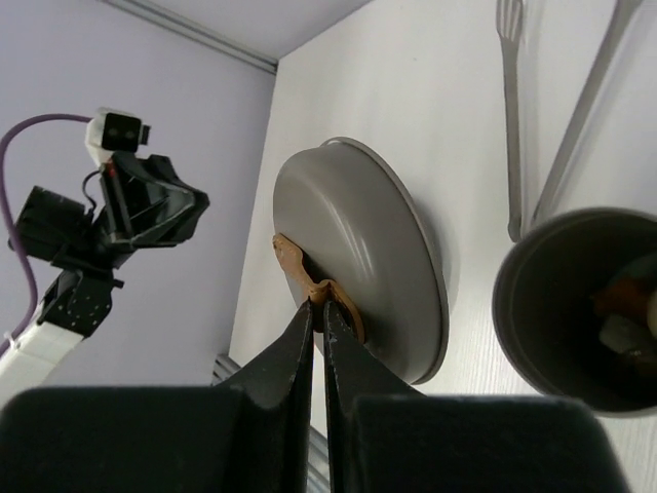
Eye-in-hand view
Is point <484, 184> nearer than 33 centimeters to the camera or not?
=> No.
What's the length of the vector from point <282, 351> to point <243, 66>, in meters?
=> 1.009 meters.
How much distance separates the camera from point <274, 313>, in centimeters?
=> 78.4 centimeters.
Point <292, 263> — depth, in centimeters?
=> 15.8 centimeters.
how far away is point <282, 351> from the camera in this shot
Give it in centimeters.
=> 9.4 centimeters.
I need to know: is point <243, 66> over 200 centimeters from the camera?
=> No.
